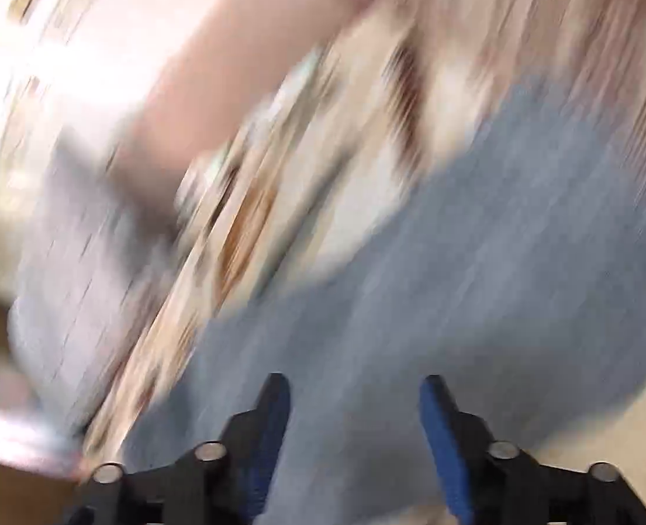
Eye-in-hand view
(1) Camera distance of the spot at (104, 221) in inches? Use a full sentence.
Solution: The range from the camera to the spot at (104, 221) is 20.7 inches.
(2) am i right that the spot at (210, 154) is further from camera than the spot at (159, 498)
Solution: Yes.
(3) Would you say the spot at (131, 515) is behind the spot at (432, 107), depth-wise, from the camera's view?
Solution: No.
